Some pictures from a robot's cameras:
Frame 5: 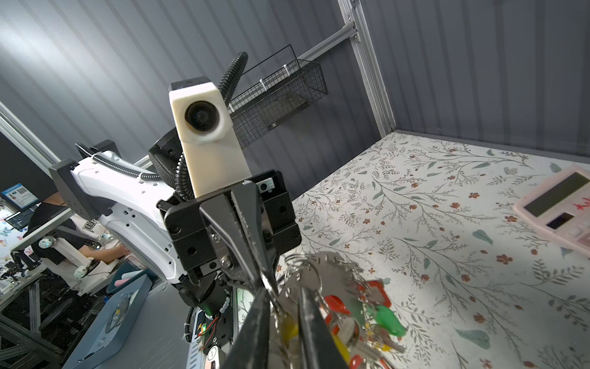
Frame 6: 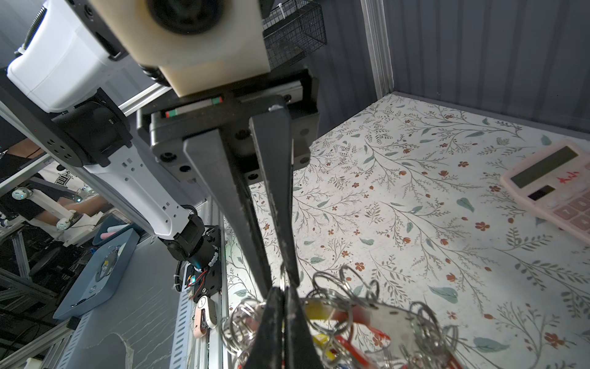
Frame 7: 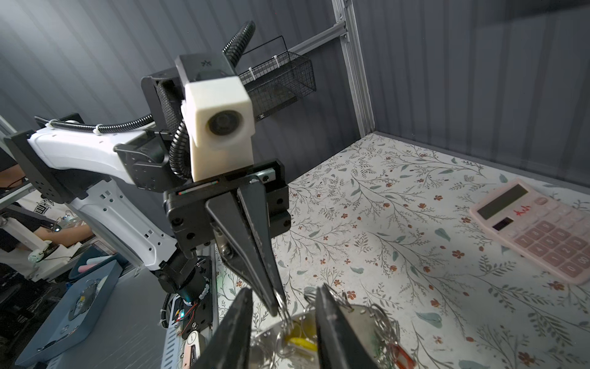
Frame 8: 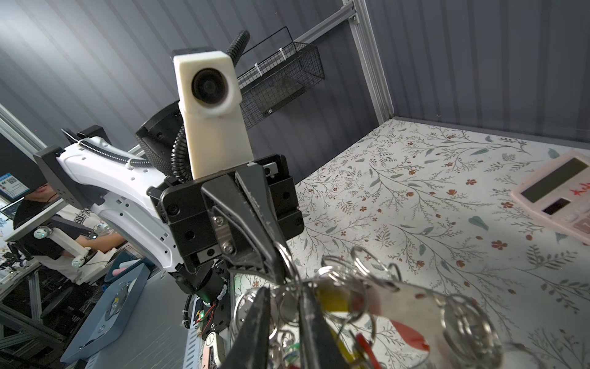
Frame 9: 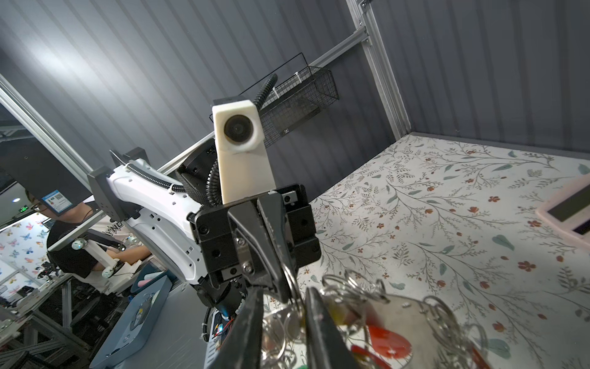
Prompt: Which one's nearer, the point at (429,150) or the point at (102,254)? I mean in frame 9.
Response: the point at (429,150)

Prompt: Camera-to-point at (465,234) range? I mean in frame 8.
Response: roughly 34.8 centimeters

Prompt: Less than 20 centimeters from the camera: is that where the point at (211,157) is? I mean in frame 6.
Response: yes

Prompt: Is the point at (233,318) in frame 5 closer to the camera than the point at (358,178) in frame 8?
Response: yes

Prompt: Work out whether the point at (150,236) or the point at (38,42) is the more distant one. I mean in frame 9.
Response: the point at (38,42)

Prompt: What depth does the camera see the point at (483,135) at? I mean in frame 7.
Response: roughly 50.7 centimeters

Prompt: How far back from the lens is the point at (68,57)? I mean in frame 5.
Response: roughly 55.9 centimeters

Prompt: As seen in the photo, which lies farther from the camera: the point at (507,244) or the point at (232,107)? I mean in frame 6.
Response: the point at (507,244)

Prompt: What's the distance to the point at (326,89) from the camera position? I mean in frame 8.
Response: roughly 74.9 centimeters

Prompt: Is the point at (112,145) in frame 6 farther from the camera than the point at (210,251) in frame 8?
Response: yes

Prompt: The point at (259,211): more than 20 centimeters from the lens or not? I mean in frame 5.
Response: no

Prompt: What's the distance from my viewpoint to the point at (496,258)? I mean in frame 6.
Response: roughly 29.5 centimeters

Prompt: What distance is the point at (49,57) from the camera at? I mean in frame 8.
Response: roughly 53.8 centimeters

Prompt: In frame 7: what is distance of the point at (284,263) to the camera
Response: roughly 50.9 centimeters

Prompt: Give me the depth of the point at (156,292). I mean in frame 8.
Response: roughly 69.6 centimeters

